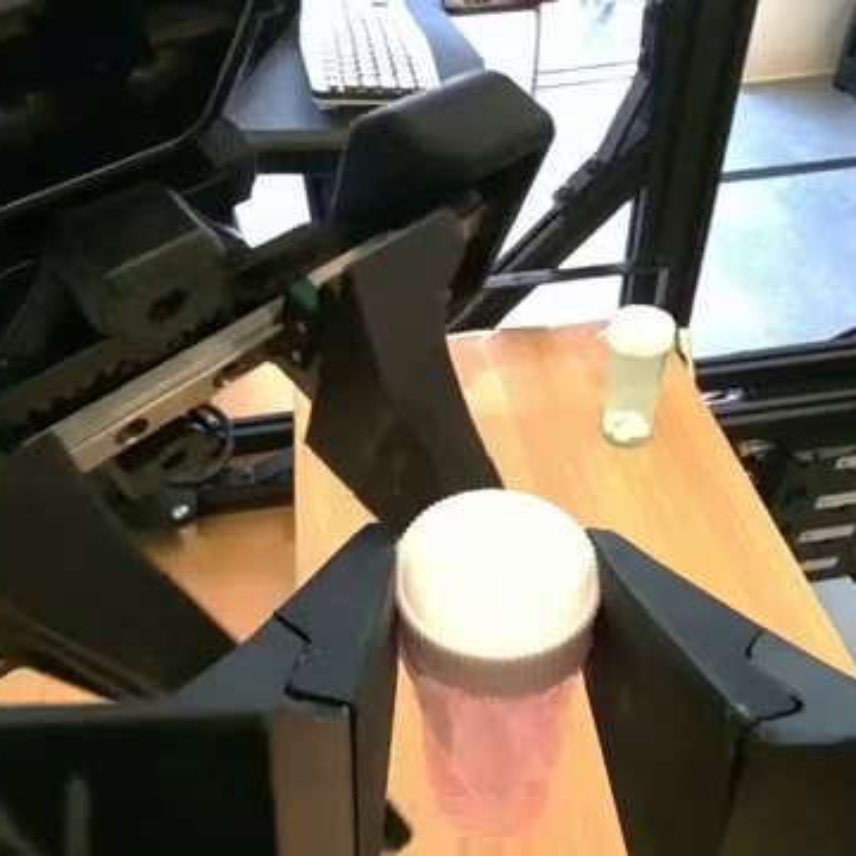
One person says the pink bottle at (493, 624) is left of the pale yellow bottle at (638, 379) in the camera view; another says right. Which word did the correct person use: right or left?
=> left
Which side edge, right or left, would the pale yellow bottle at (638, 379) leave the frame through if it took the longest horizontal path out?
=> left
Suppose you skip the pink bottle at (493, 624) except when it is farther from the camera than the pale yellow bottle at (638, 379). Do you skip the pink bottle at (493, 624)?
=> yes
Measuring in pixels up from the bottom edge of the photo, is the pink bottle at (493, 624) at a greater height than the pale yellow bottle at (638, 379)?
=> no
Someone ordered these by distance from the lens, farthest first: the pale yellow bottle at (638, 379), then the pink bottle at (493, 624). Is that correct or wrong?
=> correct
